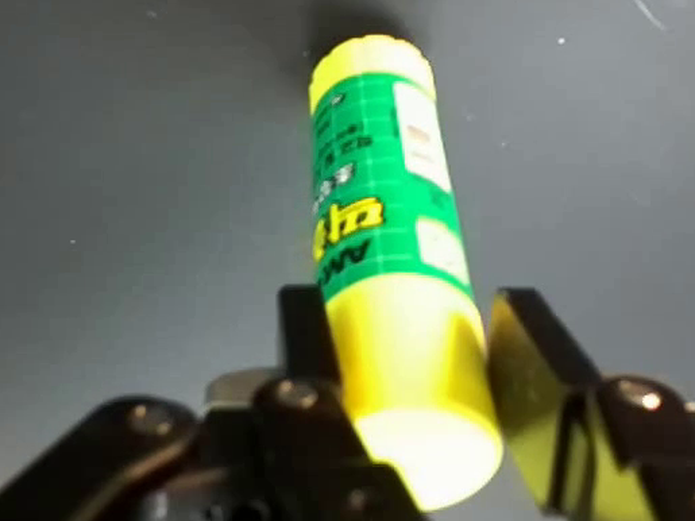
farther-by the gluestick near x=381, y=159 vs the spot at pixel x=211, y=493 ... 3.2 inches
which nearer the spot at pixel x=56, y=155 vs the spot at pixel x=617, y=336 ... the spot at pixel x=56, y=155
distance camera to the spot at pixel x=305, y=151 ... 10.7 inches
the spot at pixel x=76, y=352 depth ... 12.0 inches
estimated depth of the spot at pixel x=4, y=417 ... 12.5 inches
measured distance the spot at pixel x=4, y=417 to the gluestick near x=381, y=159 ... 7.3 inches
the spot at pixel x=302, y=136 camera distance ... 10.6 inches
